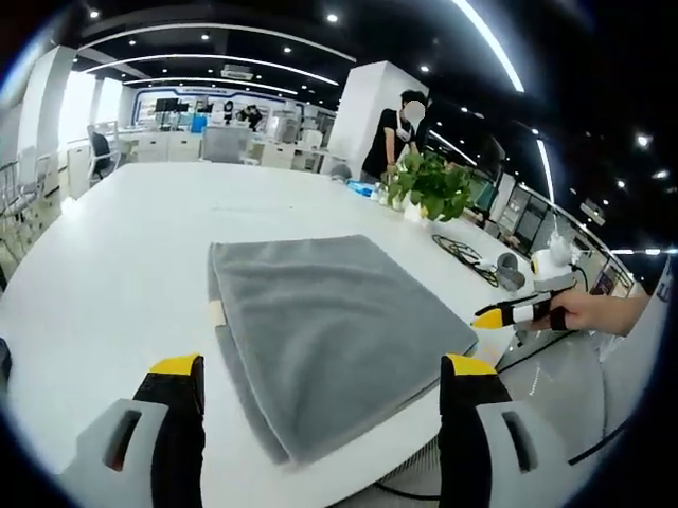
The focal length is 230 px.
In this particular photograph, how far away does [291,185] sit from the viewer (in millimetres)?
857

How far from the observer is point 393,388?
21.9cm

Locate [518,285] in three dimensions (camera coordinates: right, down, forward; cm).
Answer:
(63.9, 9.2, 57.6)

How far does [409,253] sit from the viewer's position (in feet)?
1.95

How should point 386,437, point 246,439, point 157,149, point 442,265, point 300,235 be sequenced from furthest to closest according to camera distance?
point 157,149, point 442,265, point 300,235, point 386,437, point 246,439

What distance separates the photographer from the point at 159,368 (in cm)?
7.0

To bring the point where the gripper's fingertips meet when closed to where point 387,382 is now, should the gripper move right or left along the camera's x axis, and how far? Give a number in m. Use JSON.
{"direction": "right", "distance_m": 0.064}

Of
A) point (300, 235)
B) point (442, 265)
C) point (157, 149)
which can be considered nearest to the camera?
point (300, 235)

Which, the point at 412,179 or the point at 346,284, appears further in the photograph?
the point at 412,179

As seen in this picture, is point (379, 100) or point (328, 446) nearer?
point (328, 446)

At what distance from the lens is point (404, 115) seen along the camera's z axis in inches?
62.01

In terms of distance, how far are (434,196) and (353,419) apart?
78.5cm

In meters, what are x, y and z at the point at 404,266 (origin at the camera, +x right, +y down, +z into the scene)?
(0.167, 0.018, 0.512)

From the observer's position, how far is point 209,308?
24.7 centimetres

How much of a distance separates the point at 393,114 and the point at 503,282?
5.473ft

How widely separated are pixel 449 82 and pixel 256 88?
4.95 meters

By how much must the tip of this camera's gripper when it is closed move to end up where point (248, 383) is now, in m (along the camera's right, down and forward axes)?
(-0.080, 0.071, 0.059)

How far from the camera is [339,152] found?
3.88 m

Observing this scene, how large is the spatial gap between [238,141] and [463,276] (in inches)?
106.37

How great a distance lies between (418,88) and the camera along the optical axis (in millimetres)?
3273

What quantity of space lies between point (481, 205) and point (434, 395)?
2052 millimetres

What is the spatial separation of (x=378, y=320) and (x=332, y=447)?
196mm

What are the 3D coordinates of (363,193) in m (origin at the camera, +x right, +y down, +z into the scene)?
(0.151, -0.325, 1.077)

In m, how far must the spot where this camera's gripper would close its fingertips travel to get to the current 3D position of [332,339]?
0.14

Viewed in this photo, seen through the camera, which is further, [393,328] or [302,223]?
[302,223]

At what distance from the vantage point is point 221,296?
268 millimetres

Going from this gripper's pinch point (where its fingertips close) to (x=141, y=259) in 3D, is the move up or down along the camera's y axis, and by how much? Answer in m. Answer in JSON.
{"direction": "up", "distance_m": 0.049}
